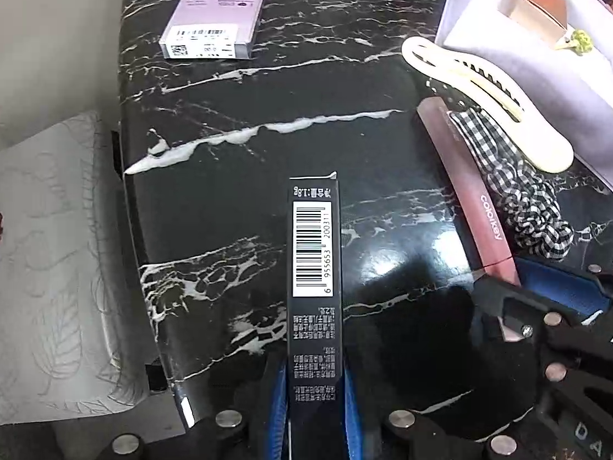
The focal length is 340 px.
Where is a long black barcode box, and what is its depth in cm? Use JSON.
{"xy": [317, 433], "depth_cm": 9.9}
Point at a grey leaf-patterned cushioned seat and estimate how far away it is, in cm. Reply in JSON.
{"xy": [63, 344], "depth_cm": 36.8}
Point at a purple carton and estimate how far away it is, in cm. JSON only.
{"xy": [213, 21], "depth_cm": 14.1}
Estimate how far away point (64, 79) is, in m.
0.402
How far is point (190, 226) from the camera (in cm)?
14.0
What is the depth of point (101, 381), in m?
0.374
